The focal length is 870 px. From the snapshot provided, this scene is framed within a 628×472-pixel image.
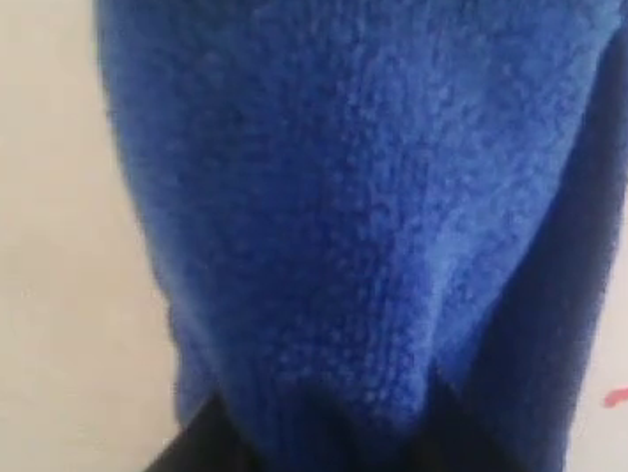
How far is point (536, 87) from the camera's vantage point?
0.346 feet

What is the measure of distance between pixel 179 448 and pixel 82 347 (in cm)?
10.8

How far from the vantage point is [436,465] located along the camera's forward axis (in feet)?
0.282

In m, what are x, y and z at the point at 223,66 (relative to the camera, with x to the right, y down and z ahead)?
(-0.010, -0.019, 0.096)

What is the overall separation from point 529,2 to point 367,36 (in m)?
0.021

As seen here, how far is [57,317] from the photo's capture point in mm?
189

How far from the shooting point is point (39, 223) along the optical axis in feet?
0.607

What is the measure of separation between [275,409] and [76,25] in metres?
0.113

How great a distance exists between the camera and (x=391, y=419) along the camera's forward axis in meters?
0.097

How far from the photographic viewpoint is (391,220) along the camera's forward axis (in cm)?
10.0

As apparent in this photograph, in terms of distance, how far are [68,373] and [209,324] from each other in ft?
0.326

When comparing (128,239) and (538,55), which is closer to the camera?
(538,55)

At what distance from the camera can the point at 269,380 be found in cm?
10.0

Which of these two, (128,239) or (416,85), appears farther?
(128,239)

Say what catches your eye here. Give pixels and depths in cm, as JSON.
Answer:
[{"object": "blue cloth", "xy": [368, 145], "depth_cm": 9.8}]

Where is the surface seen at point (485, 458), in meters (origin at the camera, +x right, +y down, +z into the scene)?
(0.017, 0.022, 0.088)

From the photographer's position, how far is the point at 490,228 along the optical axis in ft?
0.357
